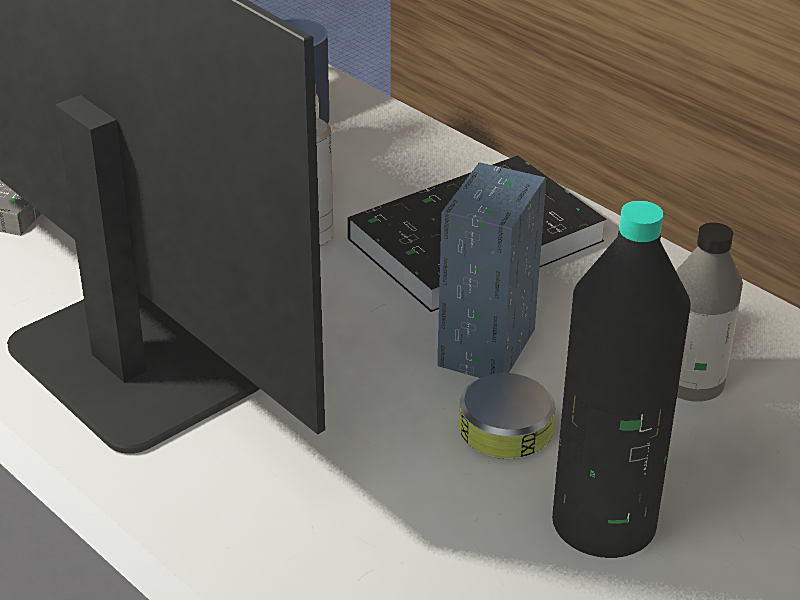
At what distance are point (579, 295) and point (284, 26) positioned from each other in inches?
11.86

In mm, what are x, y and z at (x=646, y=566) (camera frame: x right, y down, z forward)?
(201, 217, 1237)

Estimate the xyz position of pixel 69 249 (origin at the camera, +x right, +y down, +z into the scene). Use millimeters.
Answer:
(-347, -53, 1592)

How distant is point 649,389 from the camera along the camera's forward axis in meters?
1.14

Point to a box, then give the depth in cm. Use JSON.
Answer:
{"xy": [489, 270], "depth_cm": 135.0}

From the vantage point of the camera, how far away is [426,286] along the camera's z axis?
150.3 centimetres

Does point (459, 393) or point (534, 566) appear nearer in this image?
point (534, 566)

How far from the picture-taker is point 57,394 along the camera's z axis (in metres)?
1.39

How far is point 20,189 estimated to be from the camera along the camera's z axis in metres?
1.48

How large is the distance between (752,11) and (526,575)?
733 mm

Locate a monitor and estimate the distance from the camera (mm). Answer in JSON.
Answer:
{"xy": [168, 207], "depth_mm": 1249}

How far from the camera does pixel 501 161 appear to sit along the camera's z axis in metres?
1.68

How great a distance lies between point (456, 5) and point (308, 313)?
37.10 inches

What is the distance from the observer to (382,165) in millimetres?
1729

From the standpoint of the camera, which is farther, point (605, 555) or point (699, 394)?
point (699, 394)

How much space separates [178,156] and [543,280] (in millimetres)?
487

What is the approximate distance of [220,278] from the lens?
4.033 ft

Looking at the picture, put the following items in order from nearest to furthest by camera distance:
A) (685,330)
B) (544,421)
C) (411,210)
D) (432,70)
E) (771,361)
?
(685,330)
(544,421)
(771,361)
(411,210)
(432,70)

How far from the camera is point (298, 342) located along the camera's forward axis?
117.2cm
